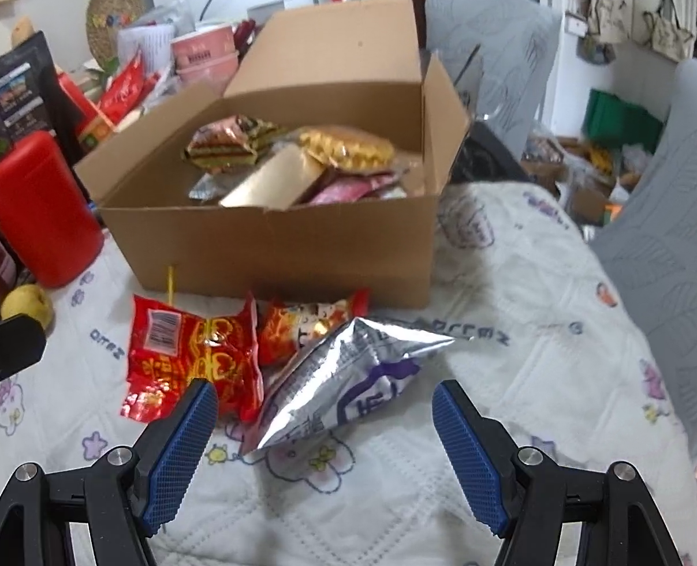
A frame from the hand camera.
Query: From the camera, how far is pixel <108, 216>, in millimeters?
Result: About 207 mm
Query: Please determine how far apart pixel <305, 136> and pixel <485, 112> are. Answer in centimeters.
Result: About 24.9 cm
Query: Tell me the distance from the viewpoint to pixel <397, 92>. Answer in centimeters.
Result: About 33.6 cm
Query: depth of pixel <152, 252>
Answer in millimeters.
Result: About 226 mm
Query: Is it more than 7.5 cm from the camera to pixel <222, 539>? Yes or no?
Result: Yes
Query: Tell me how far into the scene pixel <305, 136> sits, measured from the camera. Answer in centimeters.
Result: About 30.2 cm
